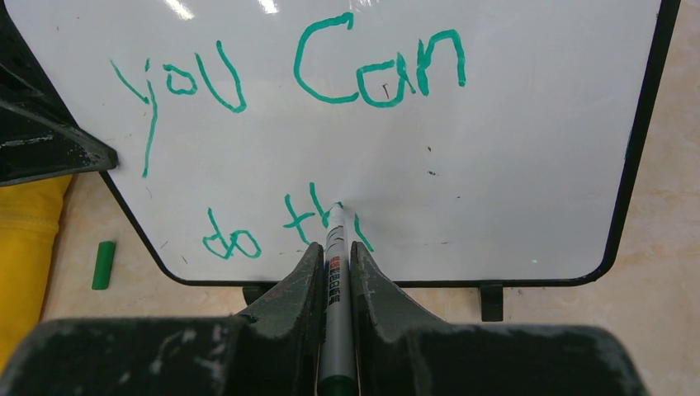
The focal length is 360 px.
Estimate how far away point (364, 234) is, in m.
0.214
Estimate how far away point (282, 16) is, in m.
0.153
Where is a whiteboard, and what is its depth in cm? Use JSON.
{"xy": [436, 113], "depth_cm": 16.6}
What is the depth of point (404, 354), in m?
0.032
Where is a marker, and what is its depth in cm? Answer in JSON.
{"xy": [338, 367], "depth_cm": 7.6}
